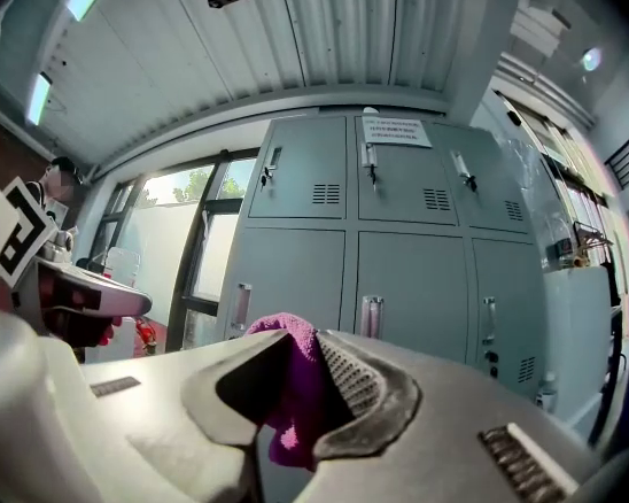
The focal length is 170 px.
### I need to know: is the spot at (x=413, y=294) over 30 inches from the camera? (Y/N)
N

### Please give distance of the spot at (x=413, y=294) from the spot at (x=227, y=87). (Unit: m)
about 2.028 metres

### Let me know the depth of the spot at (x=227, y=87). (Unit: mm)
about 1097 millimetres

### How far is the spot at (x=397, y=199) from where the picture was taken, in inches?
about 15.8 inches

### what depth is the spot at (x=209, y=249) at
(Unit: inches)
about 50.3 inches

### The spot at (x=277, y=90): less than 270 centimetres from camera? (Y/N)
Y

